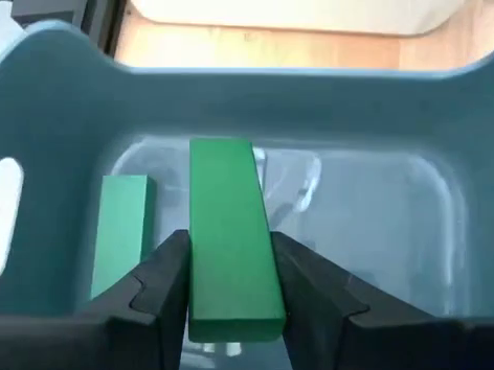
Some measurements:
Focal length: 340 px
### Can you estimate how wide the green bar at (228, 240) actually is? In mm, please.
23mm.

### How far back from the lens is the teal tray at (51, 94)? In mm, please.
137mm.

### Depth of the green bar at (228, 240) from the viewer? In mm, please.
95mm.

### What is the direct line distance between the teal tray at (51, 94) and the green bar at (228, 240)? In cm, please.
9.6cm.

